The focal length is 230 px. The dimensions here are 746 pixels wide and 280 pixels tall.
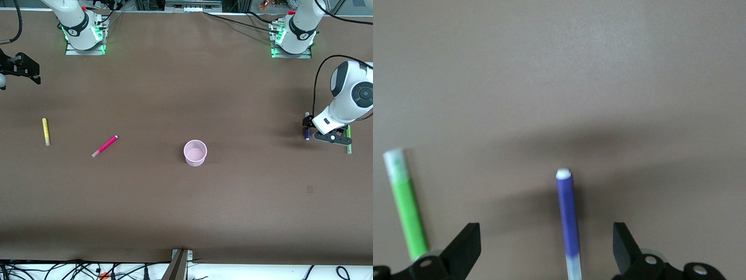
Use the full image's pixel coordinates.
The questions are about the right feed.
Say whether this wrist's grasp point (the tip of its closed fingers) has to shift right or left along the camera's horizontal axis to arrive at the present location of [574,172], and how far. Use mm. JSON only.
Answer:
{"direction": "right", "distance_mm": 23}

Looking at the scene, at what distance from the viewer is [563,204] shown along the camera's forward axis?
0.704 ft

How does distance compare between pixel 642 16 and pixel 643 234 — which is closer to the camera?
pixel 642 16

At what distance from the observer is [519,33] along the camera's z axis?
19.4 centimetres

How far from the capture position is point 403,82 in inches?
8.21

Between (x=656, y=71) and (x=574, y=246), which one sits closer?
(x=656, y=71)

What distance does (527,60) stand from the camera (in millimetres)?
200

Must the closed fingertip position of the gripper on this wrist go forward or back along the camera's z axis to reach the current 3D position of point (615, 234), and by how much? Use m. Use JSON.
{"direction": "back", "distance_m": 0.024}

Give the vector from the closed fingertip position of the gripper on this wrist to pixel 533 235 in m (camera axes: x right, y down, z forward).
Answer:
(-0.019, 0.033, 0.067)

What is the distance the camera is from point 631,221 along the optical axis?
0.223 meters

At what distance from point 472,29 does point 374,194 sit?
19.5 cm

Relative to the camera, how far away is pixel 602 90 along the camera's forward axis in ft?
0.660

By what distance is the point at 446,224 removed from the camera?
0.239 metres

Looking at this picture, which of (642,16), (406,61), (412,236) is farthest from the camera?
(412,236)

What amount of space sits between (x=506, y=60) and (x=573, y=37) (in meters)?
0.063

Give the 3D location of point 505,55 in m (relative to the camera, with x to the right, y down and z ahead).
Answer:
(-0.050, -0.077, 0.201)

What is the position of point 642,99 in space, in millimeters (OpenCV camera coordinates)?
(72, -39, 200)

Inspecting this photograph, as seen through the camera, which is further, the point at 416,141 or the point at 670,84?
the point at 416,141

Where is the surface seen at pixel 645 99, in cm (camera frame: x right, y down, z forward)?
(7.5, -3.8, 20.0)

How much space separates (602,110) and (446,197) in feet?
0.593

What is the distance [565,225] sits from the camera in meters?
0.220

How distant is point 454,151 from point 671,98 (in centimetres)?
21.0

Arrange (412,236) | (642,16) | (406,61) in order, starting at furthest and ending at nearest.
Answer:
(412,236)
(406,61)
(642,16)

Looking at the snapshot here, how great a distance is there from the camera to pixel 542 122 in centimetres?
21.2

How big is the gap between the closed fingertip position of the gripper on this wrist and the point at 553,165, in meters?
0.068

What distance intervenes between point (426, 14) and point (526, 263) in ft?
0.846

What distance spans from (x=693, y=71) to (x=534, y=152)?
15.7 cm
